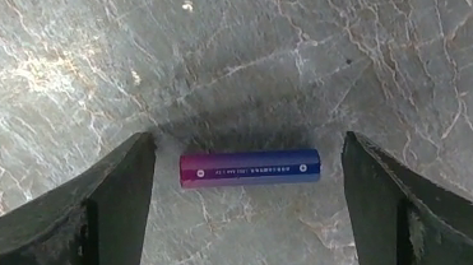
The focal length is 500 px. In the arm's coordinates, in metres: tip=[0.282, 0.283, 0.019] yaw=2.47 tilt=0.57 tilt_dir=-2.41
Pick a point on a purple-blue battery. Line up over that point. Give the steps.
Purple-blue battery: at (288, 164)
Going straight down, the gripper lands at: (244, 134)
Error right in the image ~ 0.012 m
Error up in the image ~ -0.007 m
Image right, in the arm's axes = (cos(yaw), sin(yaw)) = (cos(2.47), sin(2.47)) = (-0.783, 0.622)
Image up, in the arm's axes = (-sin(yaw), cos(yaw)) = (-0.622, -0.783)
Move = error right * image right + error up * image up = 0.012 * (-0.783, 0.622) + (-0.007) * (-0.622, -0.783) = (-0.005, 0.013) m
Goal = tip + move = (0.282, 0.283) + (-0.005, 0.013) = (0.277, 0.296) m
Distance to move = sqrt((-0.005)**2 + 0.013**2) = 0.014 m
Lined up to begin with (within 0.02 m)? 0.014 < 0.02, so yes
